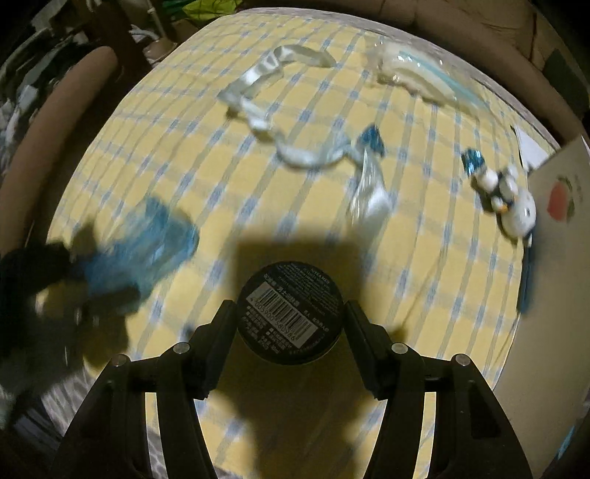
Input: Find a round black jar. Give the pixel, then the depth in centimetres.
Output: column 290, row 313, 10.0 centimetres
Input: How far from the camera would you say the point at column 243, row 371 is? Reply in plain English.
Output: 12.3 centimetres.
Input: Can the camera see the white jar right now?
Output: no
